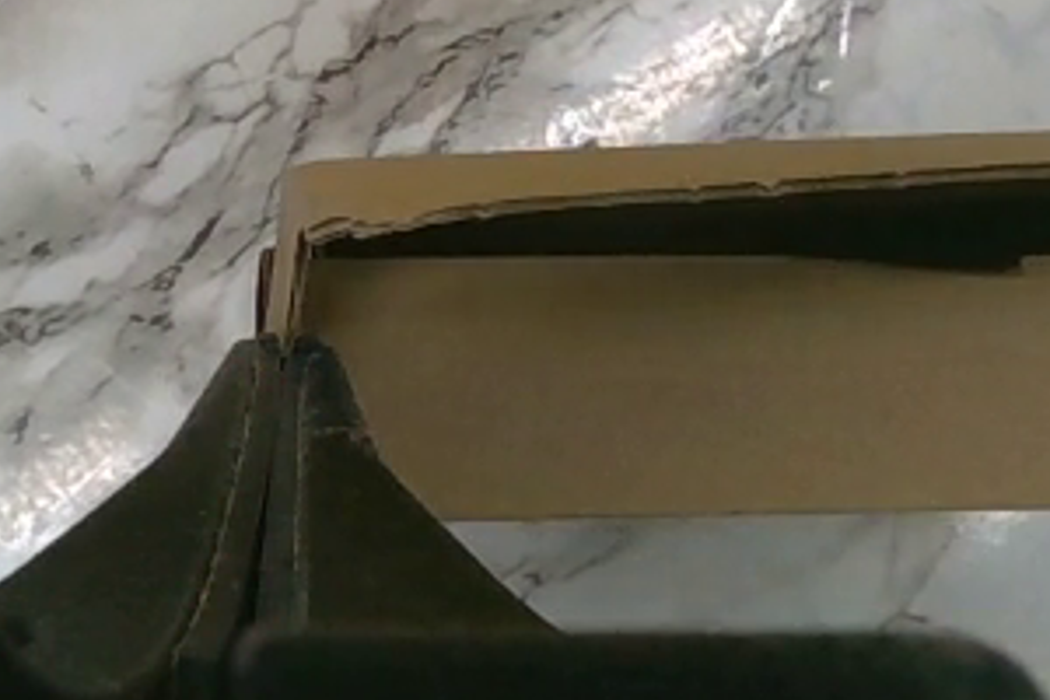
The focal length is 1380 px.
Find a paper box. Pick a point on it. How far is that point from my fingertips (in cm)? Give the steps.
Where the fingertips would meet: pixel (286, 379), depth ≈ 14.9 cm
Paper box: pixel (862, 372), depth ≈ 15.6 cm
Forward = object depth - fingertip depth = 15.6 - 14.9 = 0.7 cm
Right of the fingertips ≈ 6.6 cm
Down from the fingertips ≈ 0.0 cm
Straight-line distance = √(forward² + right² + down²) = √(0.7² + 6.6² + 0.0²) = 6.6 cm
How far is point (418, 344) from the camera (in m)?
0.154
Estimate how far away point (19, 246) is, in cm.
28.4
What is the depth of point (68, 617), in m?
0.077
